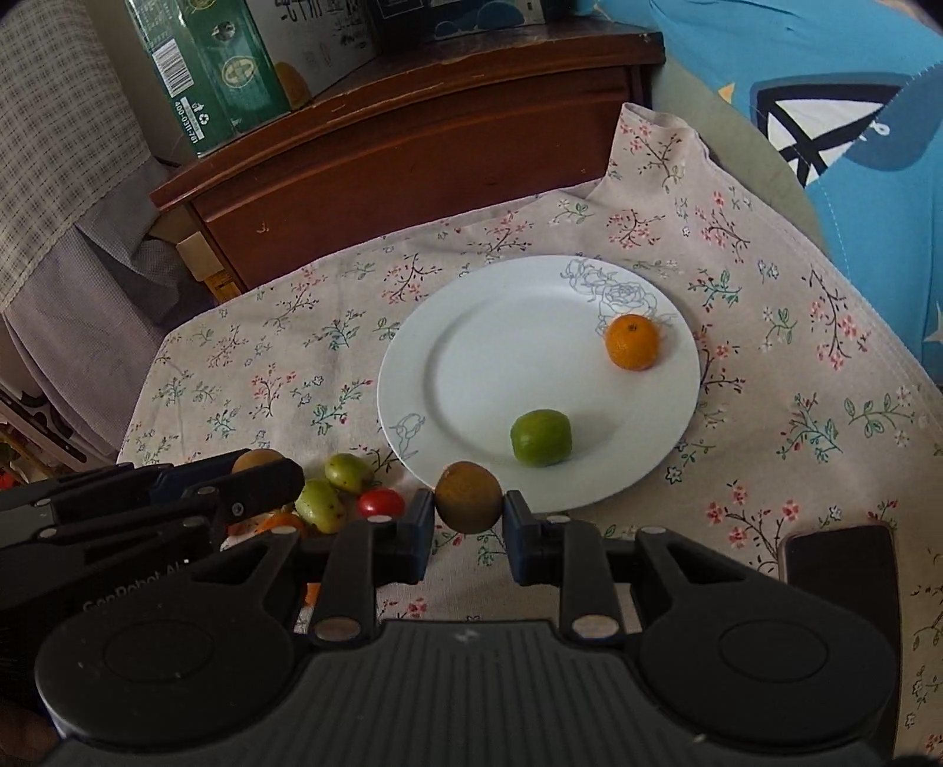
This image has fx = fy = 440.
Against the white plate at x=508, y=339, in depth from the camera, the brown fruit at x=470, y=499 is closer.
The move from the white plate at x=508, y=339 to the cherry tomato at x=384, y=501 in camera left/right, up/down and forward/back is 75mm left, 97mm down and 62mm back.
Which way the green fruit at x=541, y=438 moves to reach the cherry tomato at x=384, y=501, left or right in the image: left.
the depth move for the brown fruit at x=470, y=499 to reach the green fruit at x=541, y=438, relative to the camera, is farther
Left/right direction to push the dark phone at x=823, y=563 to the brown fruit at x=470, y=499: left.
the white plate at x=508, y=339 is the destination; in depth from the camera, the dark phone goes farther
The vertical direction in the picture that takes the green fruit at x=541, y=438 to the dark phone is down.
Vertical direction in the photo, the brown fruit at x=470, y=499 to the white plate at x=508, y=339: up.
